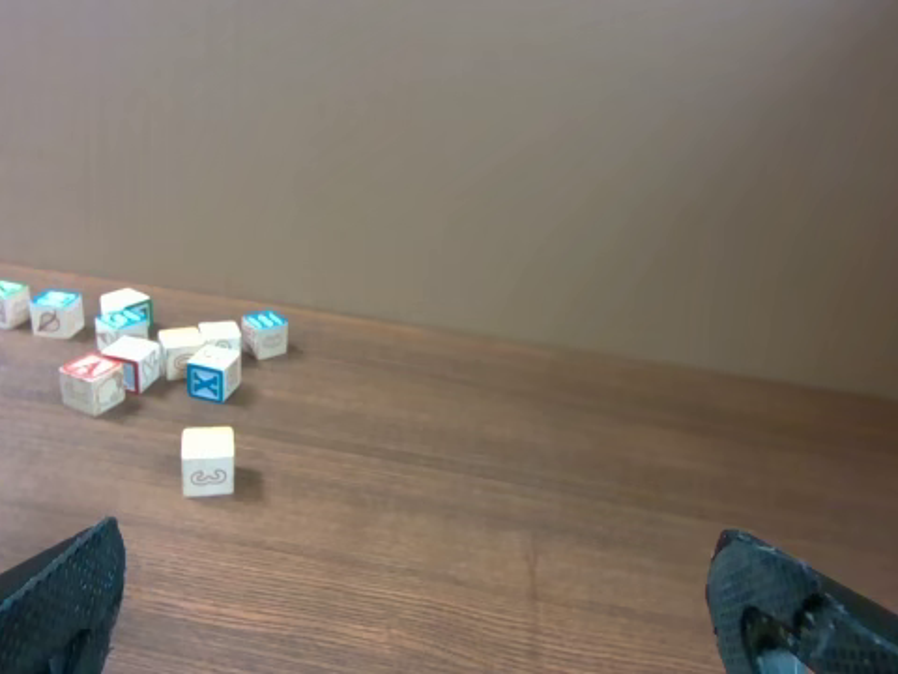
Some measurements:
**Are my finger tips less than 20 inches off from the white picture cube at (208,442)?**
yes

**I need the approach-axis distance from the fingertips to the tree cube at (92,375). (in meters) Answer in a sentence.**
To be level with the tree cube at (92,375), the gripper must still advance 0.297 meters.

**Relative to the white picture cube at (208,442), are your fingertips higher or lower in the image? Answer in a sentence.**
In the image, the fingertips appear lower than the white picture cube at (208,442).

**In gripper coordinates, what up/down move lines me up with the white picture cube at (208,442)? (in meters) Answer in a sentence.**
The TCP, moving up or down in gripper coordinates to center on the white picture cube at (208,442), needs to go 0.140 meters down.

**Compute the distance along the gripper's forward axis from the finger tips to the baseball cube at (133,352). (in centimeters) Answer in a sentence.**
Depth-wise, along the approach, the baseball cube at (133,352) lies in front of the fingers by 33.1 centimeters.

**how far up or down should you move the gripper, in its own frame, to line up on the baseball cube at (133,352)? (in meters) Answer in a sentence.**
The up/down move of the end effector in its own frame that lines it up with the baseball cube at (133,352) is 0.128 meters down.

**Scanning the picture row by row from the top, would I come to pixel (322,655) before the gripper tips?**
No.

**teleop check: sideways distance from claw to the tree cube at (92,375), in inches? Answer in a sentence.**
The lateral move that lines the hand up with the tree cube at (92,375) is 9.0 inches to the left.

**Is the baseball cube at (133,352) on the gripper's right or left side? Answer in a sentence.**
The lateral correction needed for the baseball cube at (133,352) is to the left.

